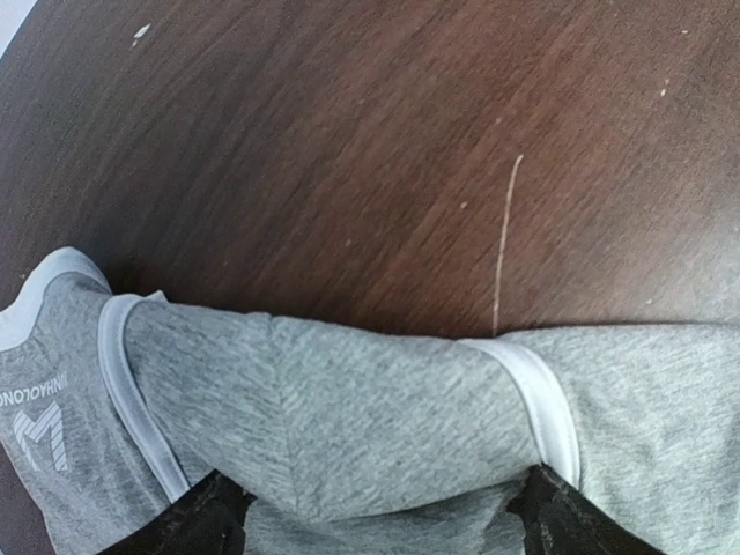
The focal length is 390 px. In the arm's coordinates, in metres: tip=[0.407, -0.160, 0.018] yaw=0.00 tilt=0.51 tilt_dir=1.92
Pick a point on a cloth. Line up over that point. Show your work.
Cloth: pixel (374, 444)
Going straight down, the gripper lands at: (384, 491)
Error right in the image: about 0.000 m
Error up in the image: about 0.017 m
Image right, in the arm's axes = (cos(yaw), sin(yaw)) = (cos(0.00), sin(0.00)) = (1.000, 0.000)
Image up, in the arm's axes = (-sin(yaw), cos(yaw)) = (0.000, 1.000)
Move = error right * image right + error up * image up = 0.000 * (1.000, 0.000) + 0.017 * (0.000, 1.000) = (0.000, 0.017) m
Target = tip + move = (0.407, -0.160) + (0.000, 0.017) = (0.407, -0.143) m
Distance to move = sqrt(0.000^2 + 0.017^2) = 0.017 m
Lined up before moving (within 0.02 m)? 0.017 < 0.02, so yes
